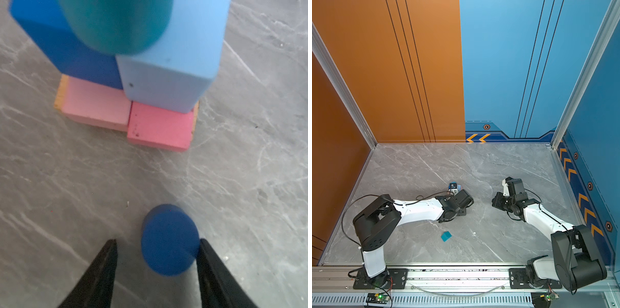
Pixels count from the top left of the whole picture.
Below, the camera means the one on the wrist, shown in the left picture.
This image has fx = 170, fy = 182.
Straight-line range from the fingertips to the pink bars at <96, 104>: 8 cm.
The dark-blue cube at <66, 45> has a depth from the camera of 5 cm.
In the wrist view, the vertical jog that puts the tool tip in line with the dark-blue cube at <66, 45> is 9 cm up.
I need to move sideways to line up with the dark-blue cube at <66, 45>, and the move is 3 cm left.
